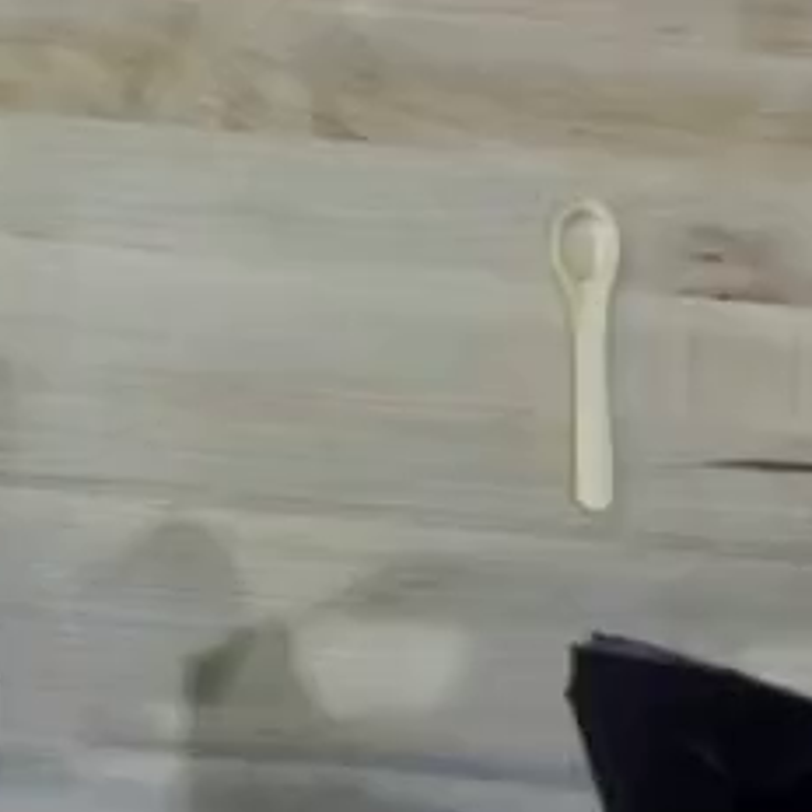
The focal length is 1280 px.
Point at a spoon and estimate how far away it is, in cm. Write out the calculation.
Pixel: (593, 348)
Opposite edges: (586, 201), (586, 509)
Size in the image = 509 - 201 = 308 px
Real size ≈ 11.2 cm
Distance = focal length * real size / size in the image = 1280 * 11.2 / 308 = 46.5 cm
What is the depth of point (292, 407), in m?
0.462
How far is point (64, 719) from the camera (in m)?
0.460
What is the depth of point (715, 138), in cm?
46.5
